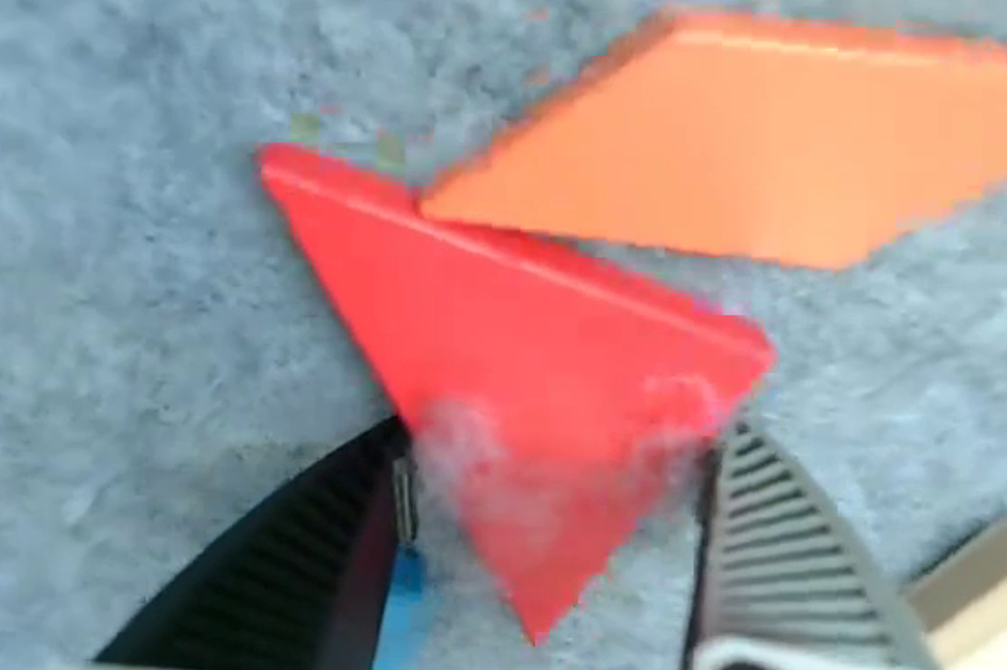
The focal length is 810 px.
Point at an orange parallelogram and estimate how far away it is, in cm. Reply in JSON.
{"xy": [773, 139], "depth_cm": 8.6}
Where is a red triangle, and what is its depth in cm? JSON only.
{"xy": [512, 346], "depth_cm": 10.5}
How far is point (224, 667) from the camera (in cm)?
8.1
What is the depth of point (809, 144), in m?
0.086
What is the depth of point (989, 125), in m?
0.083
